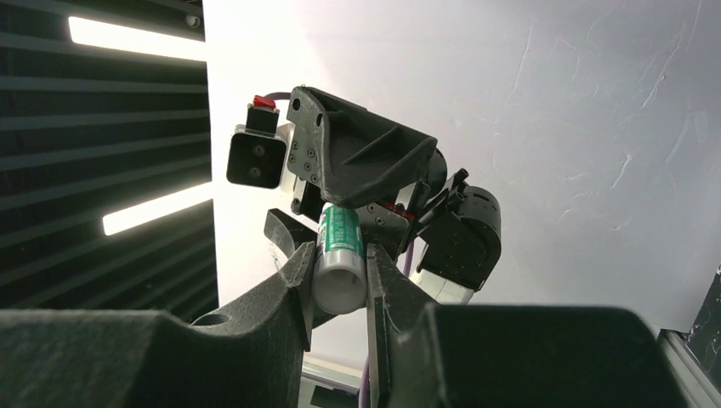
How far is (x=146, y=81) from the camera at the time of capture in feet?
7.03

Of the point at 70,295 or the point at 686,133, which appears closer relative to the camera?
the point at 686,133

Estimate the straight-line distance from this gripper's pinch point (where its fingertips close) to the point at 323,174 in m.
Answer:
0.04

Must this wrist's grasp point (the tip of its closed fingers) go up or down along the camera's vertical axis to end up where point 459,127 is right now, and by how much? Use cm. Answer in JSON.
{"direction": "up", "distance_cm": 15.8}

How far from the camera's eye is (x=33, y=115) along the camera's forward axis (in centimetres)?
167.1

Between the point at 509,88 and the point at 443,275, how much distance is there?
41.9 centimetres

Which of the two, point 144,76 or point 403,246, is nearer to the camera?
point 403,246

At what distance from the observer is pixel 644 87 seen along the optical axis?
1.794ft

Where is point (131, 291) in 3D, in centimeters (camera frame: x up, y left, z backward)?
(-51.2, 139.8, -222.3)

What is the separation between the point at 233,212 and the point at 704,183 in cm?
88.2

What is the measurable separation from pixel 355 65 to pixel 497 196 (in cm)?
35.0

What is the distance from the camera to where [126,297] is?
219.5 cm

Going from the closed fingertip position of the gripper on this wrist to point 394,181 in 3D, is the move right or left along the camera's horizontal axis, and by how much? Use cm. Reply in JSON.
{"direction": "right", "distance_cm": 2.3}

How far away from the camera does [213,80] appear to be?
2.536ft

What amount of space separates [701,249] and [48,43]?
94.22 inches

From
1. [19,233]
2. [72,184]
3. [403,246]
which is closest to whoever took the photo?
[403,246]

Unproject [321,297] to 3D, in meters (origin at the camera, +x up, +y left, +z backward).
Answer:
(-0.031, 0.014, -0.128)

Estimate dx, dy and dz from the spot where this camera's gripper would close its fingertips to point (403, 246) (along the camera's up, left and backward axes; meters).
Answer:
(-0.007, -0.035, -0.089)

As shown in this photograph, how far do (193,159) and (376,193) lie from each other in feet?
8.82

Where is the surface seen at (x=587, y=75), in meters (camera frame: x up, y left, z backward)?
(0.205, -0.349, -0.565)

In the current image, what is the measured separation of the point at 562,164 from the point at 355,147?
0.53m

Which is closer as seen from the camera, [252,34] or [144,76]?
[252,34]

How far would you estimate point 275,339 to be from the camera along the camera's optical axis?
0.246 feet

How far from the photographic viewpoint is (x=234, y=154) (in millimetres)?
275

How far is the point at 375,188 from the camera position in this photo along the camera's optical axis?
6.36 inches

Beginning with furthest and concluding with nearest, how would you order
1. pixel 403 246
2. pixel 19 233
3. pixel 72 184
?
pixel 72 184
pixel 19 233
pixel 403 246

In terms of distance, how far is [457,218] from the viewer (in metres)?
0.29
